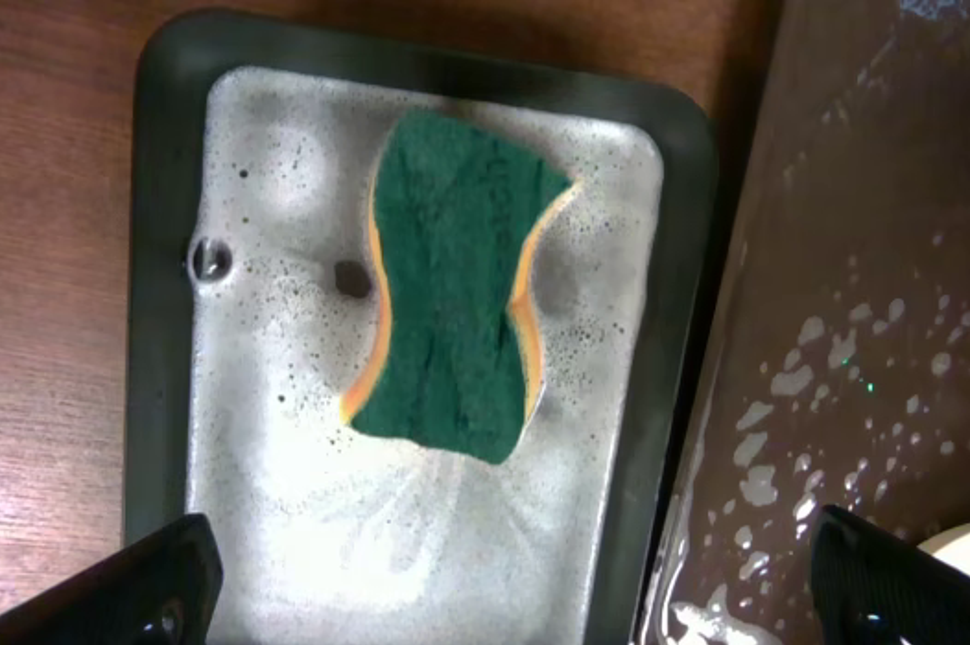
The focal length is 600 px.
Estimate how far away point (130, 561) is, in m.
0.076
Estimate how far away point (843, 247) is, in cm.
25.5
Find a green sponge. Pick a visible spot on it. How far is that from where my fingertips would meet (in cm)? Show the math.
Where the fingertips would meet: at (513, 544), depth: about 9.5 cm
Green sponge: at (445, 393), depth: about 21.3 cm
Forward = object depth - fingertip depth = 21.3 - 9.5 = 11.8 cm
Right of the fingertips: about -2.5 cm
Down from the fingertips: about -1.2 cm
Straight-line distance = sqrt(forward^2 + right^2 + down^2) = sqrt(11.8^2 + (-2.5)^2 + (-1.2)^2) = 12.1 cm
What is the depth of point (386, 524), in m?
0.252
